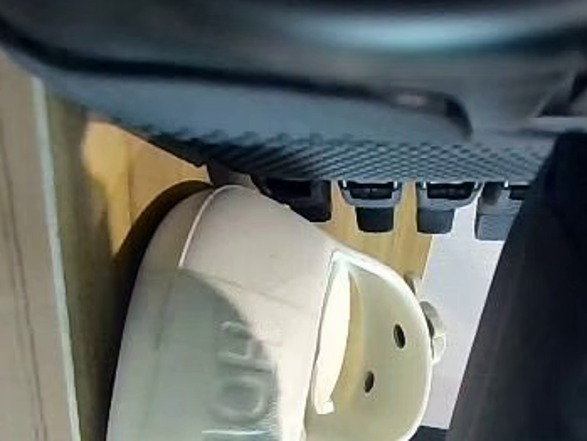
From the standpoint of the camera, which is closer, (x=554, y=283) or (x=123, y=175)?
(x=554, y=283)

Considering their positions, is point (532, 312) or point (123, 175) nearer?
point (532, 312)

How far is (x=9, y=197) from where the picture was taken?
7.4 cm

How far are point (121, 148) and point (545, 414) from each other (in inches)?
2.75

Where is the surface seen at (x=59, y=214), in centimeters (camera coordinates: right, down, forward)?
(-3.0, 0.0, 7.6)

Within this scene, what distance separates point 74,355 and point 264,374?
0.032m

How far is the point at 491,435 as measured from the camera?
0.052 m

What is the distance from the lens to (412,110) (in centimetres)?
5.3

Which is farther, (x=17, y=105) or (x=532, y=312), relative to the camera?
(x=17, y=105)

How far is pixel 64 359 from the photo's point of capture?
0.087 m

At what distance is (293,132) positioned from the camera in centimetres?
6.4

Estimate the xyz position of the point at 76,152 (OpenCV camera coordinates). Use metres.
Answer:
(-0.027, -0.008, 0.076)

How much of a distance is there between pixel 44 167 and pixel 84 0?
28 mm

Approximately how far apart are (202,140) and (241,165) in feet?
0.042

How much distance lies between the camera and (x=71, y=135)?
0.074 meters

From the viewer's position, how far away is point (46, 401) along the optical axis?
0.296ft

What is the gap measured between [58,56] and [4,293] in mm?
40

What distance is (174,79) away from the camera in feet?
0.180

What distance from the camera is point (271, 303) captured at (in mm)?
103

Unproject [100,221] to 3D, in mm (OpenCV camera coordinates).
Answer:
(-28, 1, 84)
